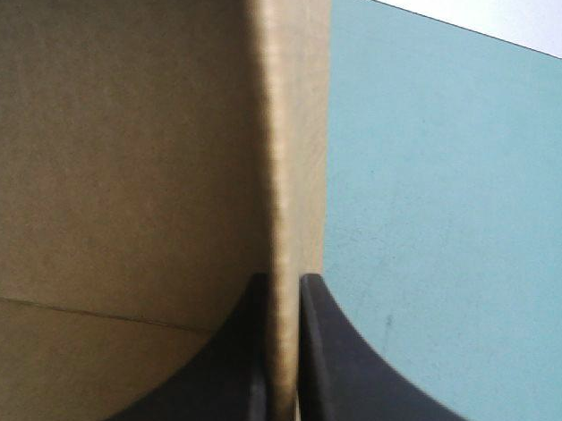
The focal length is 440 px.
Looking through the camera, the spot at 55,63 is about 15.7 cm away.
The spot at 93,272 lies at a distance from the spot at 530,406 of about 41.1 cm.
Of the two, the spot at 93,272 and the spot at 331,269, the one nearest the camera is the spot at 93,272.
Of the spot at 208,196 and the spot at 530,406, the one nearer the lens is the spot at 208,196.
In camera coordinates, the spot at 198,244 has a depth of 17.3 cm.
